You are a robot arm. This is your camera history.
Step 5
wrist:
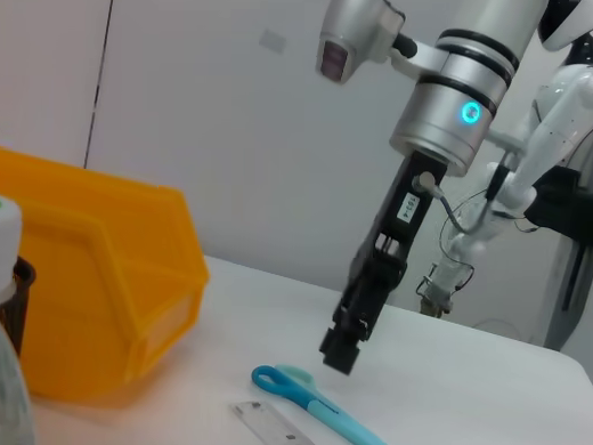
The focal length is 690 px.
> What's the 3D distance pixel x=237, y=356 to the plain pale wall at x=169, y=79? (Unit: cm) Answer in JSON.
{"answer_cm": 37.8}
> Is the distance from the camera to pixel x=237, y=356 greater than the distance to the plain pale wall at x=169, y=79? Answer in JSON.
{"answer": false}
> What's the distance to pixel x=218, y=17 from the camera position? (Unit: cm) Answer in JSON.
{"answer_cm": 78.2}
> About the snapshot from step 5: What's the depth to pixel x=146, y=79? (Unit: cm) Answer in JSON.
{"answer_cm": 80.1}
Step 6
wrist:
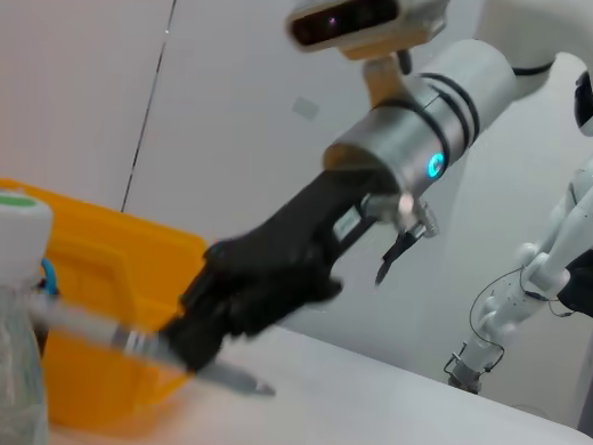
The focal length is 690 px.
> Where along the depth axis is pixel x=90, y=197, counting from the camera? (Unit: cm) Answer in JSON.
{"answer_cm": 84.4}
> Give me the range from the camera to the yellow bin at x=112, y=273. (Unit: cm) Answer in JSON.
{"answer_cm": 42.6}
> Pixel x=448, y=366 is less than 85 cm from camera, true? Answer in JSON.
{"answer": false}
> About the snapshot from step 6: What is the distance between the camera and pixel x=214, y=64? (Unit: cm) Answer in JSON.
{"answer_cm": 83.5}
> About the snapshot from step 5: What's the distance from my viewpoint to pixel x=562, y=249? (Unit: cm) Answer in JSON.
{"answer_cm": 199.7}
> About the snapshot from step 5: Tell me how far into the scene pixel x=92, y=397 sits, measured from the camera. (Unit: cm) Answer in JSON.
{"answer_cm": 44.7}
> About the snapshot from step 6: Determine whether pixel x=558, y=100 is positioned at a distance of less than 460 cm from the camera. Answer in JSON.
{"answer": true}
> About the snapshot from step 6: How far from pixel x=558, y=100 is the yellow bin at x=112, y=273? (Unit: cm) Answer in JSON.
{"answer_cm": 213.1}
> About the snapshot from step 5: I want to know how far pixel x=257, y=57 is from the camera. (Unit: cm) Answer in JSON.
{"answer_cm": 78.6}
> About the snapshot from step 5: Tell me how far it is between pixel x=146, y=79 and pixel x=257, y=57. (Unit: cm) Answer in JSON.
{"answer_cm": 13.1}
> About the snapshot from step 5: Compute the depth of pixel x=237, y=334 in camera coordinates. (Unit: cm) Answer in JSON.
{"answer_cm": 59.9}
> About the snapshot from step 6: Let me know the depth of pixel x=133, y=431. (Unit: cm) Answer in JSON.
{"answer_cm": 47.1}
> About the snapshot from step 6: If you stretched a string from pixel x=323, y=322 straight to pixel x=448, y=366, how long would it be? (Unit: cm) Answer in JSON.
{"answer_cm": 133.3}
